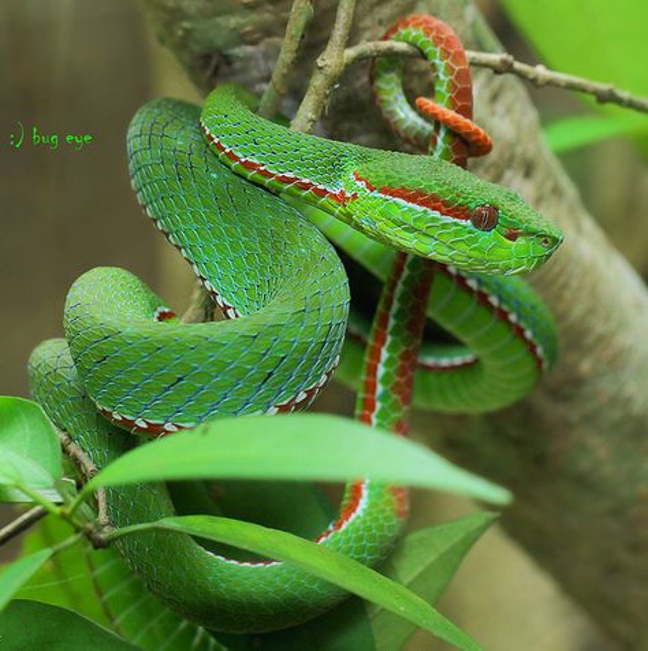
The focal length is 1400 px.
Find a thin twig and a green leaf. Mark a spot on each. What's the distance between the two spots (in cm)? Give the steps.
Thin twig: pixel (86, 473), depth ~ 25.4 cm
Green leaf: pixel (293, 456), depth ~ 18.2 cm
Gap in the image plane ~ 4.0 cm
Depth gap = 25.4 - 18.2 = 7.2 cm
Distance = sqrt(gap in the image plane**2 + depth gap**2) = sqrt(4.0**2 + 7.2**2) = 8.2 cm
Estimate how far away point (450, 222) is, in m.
0.27
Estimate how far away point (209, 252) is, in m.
0.27
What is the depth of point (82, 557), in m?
0.28
